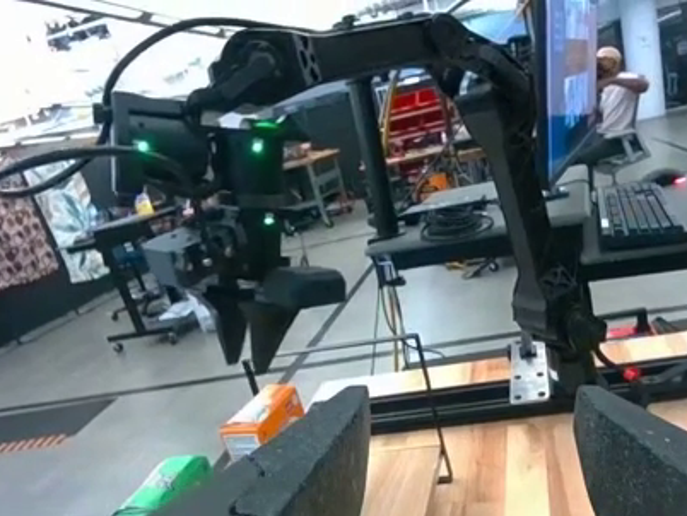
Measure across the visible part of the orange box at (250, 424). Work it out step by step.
Real size ≈ 8.1 cm
Endpoints: (224, 445), (297, 390)
Apparent size = √((297 - 224)² + (445 - 390)²) = 91 px
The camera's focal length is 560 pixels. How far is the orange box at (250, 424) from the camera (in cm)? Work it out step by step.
Distance = focal length × real size / apparent size = 560 × 8.1 / 91 = 49.8 cm
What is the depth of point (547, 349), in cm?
69.6
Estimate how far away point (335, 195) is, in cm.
586.9
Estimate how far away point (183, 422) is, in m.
2.907
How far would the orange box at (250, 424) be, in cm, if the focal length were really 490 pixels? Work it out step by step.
Distance = focal length × real size / apparent size = 490 × 8.1 / 91 = 43.6 cm
